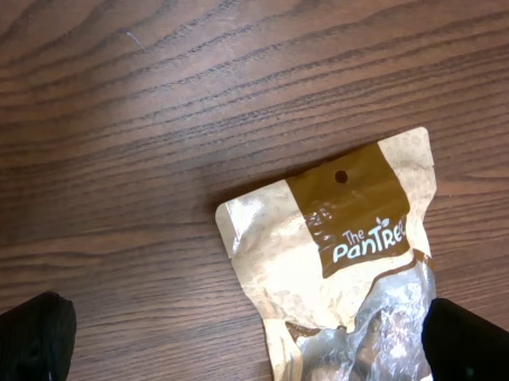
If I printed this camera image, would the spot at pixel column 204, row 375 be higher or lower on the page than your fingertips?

lower

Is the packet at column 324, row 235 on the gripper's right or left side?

right

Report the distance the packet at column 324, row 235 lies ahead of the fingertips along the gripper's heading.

9 centimeters

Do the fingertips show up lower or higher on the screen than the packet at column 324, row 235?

lower

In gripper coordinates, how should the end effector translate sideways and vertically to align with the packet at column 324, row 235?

4 centimeters right; 4 centimeters down

